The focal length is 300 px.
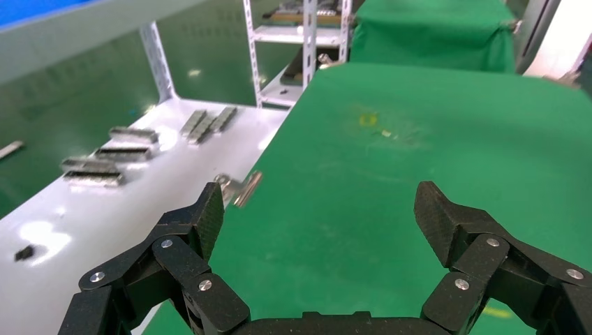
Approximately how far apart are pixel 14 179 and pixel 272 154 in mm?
1967

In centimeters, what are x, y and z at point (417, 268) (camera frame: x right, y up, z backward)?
(13.8, -11.2, -34.7)

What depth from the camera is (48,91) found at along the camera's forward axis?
2554 mm

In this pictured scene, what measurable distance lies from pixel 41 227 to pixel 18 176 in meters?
1.677

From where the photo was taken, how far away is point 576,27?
1344 mm

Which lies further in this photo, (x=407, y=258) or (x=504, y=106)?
(x=504, y=106)

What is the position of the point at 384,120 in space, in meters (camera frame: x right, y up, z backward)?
(0.169, 0.098, -0.587)

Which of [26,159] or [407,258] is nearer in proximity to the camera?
[407,258]

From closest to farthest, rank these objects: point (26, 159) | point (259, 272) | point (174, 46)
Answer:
point (259, 272) < point (26, 159) < point (174, 46)

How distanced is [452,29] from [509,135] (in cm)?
75.6

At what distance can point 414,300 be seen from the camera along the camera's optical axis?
0.319 meters

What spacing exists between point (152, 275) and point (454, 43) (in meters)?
1.325

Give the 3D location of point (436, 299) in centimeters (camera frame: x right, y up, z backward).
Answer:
(3.7, -3.4, -8.0)

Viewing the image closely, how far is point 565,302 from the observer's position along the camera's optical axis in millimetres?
85

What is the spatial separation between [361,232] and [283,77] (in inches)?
59.17

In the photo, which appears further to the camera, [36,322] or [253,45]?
[253,45]

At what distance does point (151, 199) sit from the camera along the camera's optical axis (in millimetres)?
578

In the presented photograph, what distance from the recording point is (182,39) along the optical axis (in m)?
3.426

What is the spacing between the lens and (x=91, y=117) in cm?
220.9

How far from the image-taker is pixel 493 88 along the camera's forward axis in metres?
0.669

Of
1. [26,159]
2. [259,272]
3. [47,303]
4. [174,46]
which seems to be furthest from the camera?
[174,46]

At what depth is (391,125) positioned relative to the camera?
0.575 meters

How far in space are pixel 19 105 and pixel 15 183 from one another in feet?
3.468
